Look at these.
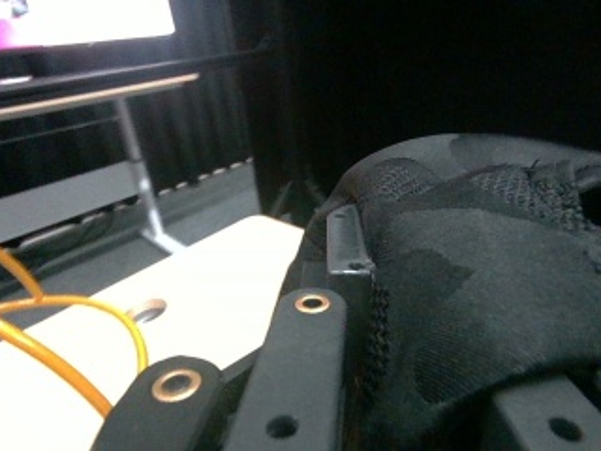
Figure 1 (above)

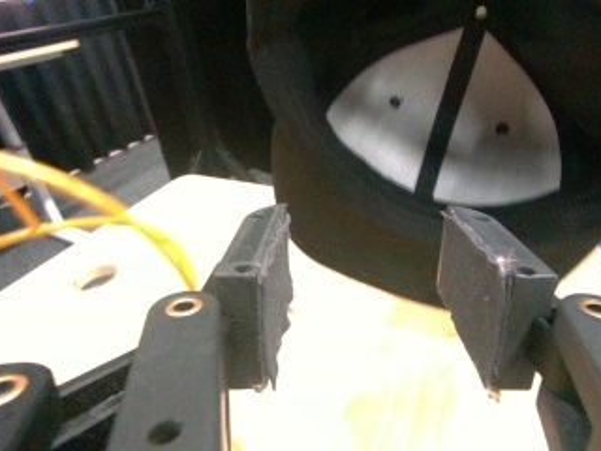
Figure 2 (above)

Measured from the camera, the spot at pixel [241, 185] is 0.65 m away.
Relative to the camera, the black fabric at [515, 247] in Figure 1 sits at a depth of 0.07 m.
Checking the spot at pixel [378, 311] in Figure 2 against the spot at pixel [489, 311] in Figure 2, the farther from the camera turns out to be the spot at pixel [378, 311] in Figure 2.
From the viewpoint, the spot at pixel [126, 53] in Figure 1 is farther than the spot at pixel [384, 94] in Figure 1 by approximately 0.68 m.
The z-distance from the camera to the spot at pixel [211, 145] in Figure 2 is 1.59 m.
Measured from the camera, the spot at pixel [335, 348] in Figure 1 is 0.06 m away.
